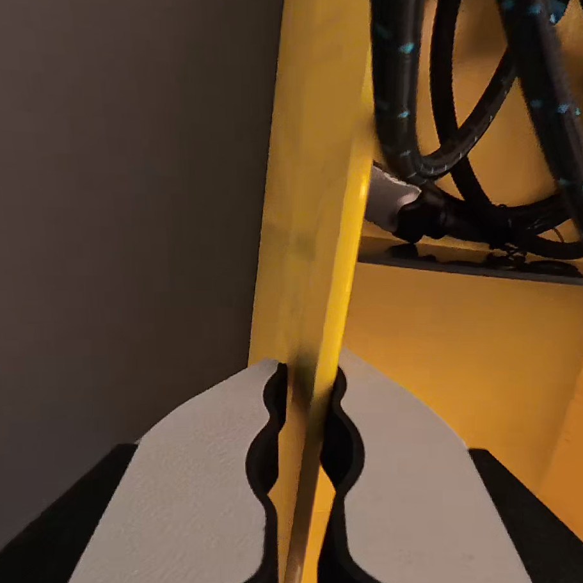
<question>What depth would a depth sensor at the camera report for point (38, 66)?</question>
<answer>17.2 centimeters</answer>
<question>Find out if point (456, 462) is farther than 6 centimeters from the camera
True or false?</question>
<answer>true</answer>
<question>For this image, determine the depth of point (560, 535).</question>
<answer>7.1 centimeters</answer>
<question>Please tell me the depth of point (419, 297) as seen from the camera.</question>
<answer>21.6 centimeters</answer>
